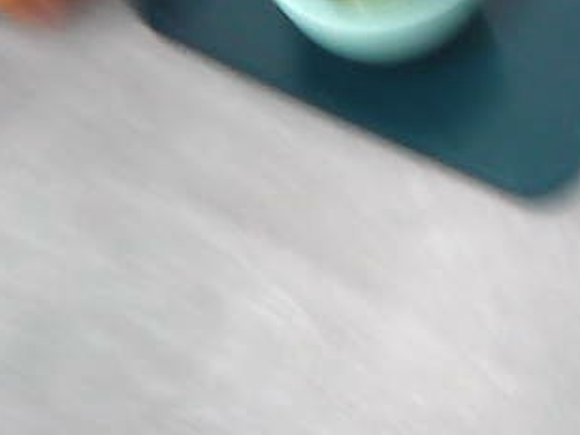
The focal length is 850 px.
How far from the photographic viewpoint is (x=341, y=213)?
0.411 m

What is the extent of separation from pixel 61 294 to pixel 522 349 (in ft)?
0.717

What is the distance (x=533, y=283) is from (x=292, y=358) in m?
0.114

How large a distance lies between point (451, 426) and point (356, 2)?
207 mm

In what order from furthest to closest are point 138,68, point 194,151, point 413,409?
point 138,68 → point 194,151 → point 413,409

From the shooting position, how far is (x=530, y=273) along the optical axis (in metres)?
0.375

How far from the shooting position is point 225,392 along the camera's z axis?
379 mm

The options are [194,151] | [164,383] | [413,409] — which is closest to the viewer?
[413,409]

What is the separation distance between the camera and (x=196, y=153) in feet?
1.460

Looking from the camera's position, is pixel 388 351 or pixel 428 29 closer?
pixel 388 351

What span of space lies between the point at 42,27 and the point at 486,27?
0.248 m

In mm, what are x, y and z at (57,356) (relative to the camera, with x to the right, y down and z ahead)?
(-106, 65, 405)

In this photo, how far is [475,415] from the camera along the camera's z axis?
1.149ft

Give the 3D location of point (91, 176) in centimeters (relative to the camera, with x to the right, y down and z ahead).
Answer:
(-10.0, -2.1, 45.1)

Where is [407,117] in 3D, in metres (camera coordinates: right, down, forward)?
(0.059, -0.050, 0.425)

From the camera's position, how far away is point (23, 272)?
43.1 centimetres

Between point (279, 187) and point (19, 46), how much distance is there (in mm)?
181

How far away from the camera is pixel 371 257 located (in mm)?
396

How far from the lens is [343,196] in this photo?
1.362 feet

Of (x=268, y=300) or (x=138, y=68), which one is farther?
(x=138, y=68)

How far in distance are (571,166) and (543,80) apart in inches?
2.10

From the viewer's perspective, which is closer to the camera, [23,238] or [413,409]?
[413,409]

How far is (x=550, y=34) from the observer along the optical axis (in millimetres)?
431
